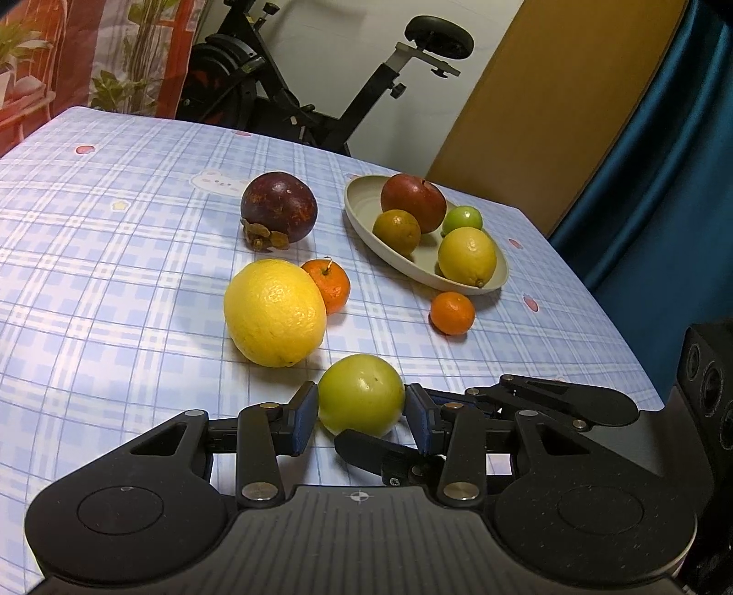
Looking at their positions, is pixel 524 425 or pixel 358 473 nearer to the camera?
pixel 524 425

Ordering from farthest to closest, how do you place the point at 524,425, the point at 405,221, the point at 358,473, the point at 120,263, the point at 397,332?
the point at 405,221, the point at 397,332, the point at 120,263, the point at 358,473, the point at 524,425

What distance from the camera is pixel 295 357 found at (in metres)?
0.17

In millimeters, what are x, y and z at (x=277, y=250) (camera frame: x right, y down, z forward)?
(-66, -48, 268)

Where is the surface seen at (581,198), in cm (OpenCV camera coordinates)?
(48.7, -24.3, 60.8)

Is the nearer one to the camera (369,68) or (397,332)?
(397,332)

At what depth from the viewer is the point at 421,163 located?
4.133 ft

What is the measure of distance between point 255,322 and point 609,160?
76.0 centimetres

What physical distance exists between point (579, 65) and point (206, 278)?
2.440 feet

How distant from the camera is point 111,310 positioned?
17.0 centimetres

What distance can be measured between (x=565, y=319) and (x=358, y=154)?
1128mm

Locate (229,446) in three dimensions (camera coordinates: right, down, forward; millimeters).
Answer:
(-39, 41, 93)

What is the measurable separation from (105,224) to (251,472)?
25.2 cm

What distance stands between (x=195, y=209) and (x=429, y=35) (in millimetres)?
824

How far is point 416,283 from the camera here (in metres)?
0.31

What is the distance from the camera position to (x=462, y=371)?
252mm

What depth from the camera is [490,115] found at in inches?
22.62

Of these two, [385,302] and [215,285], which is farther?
[385,302]

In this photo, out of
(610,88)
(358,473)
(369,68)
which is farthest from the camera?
(369,68)

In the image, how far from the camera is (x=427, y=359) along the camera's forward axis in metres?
0.25

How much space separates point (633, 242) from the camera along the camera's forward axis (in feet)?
1.69

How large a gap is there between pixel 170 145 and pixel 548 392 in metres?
0.44

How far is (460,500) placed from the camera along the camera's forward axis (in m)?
0.06
